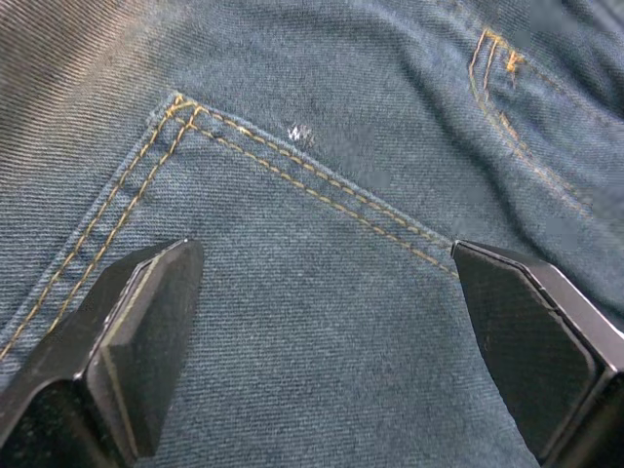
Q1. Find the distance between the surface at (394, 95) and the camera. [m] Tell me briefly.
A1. The surface at (394, 95) lies at roughly 0.126 m from the camera.

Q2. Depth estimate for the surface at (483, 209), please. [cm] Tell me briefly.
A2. The estimated depth of the surface at (483, 209) from the camera is 12.8 cm.

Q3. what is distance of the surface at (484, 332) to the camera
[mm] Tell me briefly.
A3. The estimated depth of the surface at (484, 332) from the camera is 88 mm.

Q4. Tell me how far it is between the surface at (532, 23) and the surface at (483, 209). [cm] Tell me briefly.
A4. From the surface at (532, 23) to the surface at (483, 209) it is 8.3 cm.

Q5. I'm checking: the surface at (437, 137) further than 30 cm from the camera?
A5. no

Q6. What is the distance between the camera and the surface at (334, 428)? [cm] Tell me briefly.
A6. Looking through the camera, the surface at (334, 428) is about 9.5 cm away.

